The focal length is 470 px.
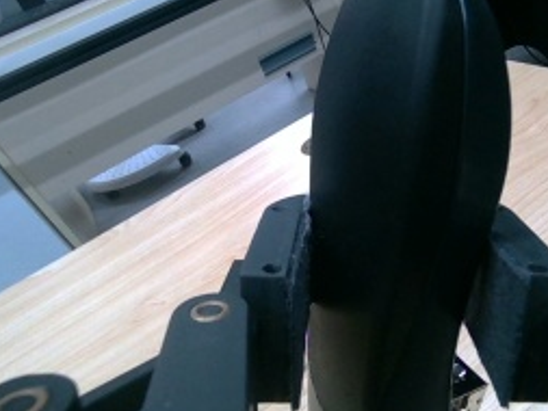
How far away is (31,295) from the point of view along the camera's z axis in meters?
0.54

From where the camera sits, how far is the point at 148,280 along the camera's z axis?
478mm

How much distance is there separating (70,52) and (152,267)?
0.77 m

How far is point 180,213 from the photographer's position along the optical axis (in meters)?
0.56

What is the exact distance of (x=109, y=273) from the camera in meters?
0.52

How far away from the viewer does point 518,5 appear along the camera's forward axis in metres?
1.33

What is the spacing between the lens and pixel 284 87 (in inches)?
93.93

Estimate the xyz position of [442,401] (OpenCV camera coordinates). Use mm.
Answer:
(32, 37, 85)

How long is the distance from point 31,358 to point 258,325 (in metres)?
0.45

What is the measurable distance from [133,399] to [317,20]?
5.079ft

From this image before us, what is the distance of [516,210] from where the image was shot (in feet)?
1.16

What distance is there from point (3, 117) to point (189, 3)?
62.2cm

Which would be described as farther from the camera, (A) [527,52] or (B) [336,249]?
(A) [527,52]

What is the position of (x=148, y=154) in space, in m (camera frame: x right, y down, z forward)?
(-0.520, -0.216, 2.072)

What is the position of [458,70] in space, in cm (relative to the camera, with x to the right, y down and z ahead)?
(2.8, -2.1, 6.8)

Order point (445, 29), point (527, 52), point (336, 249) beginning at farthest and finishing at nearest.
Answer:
point (527, 52) > point (336, 249) > point (445, 29)

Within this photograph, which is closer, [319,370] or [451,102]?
[451,102]

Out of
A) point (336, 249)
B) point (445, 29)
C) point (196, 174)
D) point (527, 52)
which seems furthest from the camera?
point (196, 174)

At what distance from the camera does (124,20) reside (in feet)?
3.67

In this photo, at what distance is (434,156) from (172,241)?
46.7cm

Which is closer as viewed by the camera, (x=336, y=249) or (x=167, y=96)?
(x=336, y=249)

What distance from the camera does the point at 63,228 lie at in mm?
1533
